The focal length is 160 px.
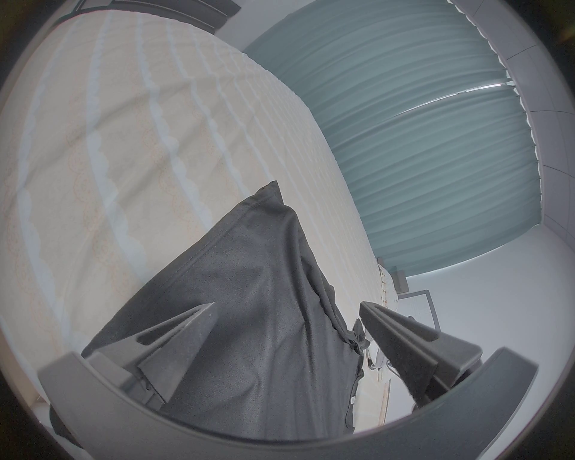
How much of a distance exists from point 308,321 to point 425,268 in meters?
1.981

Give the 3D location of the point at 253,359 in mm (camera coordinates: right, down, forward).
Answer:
(-34, 134, 129)

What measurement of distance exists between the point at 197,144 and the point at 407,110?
1673mm

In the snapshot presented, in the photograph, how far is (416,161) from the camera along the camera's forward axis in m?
1.072

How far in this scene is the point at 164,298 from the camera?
0.093 metres

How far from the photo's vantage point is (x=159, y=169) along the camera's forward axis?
116 millimetres

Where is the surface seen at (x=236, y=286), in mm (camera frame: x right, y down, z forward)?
(-51, 58, 149)

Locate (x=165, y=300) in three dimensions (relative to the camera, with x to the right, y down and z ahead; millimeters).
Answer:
(-92, 54, 93)

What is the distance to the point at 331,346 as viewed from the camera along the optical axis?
0.256 metres

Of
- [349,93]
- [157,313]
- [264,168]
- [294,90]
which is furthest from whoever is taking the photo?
[294,90]

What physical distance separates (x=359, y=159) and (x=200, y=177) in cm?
150.2

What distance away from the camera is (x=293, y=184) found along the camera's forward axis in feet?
1.090

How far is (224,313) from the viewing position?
127 millimetres

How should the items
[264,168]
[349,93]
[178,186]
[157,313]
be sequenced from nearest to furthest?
[157,313] < [178,186] < [264,168] < [349,93]

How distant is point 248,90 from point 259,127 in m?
0.139

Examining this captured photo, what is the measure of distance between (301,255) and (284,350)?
14.3 cm

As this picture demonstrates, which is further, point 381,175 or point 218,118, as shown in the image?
point 381,175

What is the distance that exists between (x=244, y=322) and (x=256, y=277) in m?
0.051

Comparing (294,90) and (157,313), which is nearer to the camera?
(157,313)

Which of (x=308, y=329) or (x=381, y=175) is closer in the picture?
(x=308, y=329)

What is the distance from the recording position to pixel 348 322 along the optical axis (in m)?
0.363

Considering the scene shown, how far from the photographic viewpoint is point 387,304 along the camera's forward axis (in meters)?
0.943

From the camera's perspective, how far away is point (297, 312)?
0.207 m
